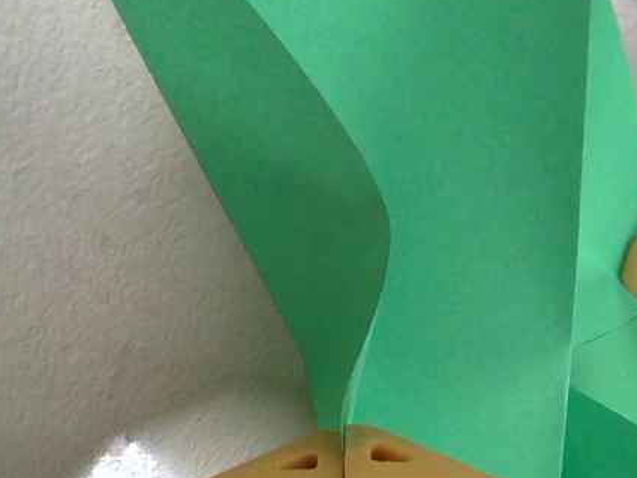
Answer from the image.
camera to point <340, 63> distance pls
Looking through the camera, point <340, 63> is about 104 mm away.
In terms of distance to the camera, which is greater: point <529, 424> or point <23, 352>?
Looking at point <529, 424> and point <23, 352>, the one further back is point <529, 424>.
how far away is point <180, 66> from the camera in this shot
Measured from the camera, point <180, 66> is 88 mm away.
depth of point <324, 0> relative to point <0, 436>, how much more
The extra depth of point <324, 0> over point <0, 436> is 20 mm.
Point <42, 111>: less than 100 mm from camera? Yes or no?
Yes.
Not the pixel distance, the real one: how far is point <529, 424> from point <0, 436>?
Going straight from point <529, 424> to point <0, 436> covers 90 mm.
